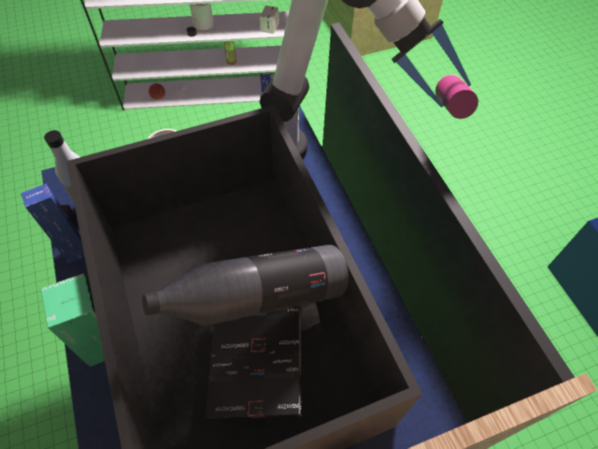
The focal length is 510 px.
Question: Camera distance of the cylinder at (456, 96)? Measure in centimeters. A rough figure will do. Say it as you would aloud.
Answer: eighty-six centimetres

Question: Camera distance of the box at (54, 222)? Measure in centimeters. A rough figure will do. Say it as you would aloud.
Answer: ninety-four centimetres

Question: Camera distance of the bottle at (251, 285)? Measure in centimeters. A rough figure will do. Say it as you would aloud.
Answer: seventy-three centimetres

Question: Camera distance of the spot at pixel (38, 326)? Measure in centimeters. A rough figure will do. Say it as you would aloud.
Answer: one hundred eighty centimetres

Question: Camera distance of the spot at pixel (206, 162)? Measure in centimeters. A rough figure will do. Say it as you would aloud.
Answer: one hundred four centimetres

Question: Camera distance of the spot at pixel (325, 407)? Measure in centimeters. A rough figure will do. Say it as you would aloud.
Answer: ninety centimetres

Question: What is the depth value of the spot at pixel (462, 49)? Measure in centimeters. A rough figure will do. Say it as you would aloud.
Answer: two hundred sixty-four centimetres

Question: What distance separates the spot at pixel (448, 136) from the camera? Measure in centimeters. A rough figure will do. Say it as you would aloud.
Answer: two hundred thirty-one centimetres

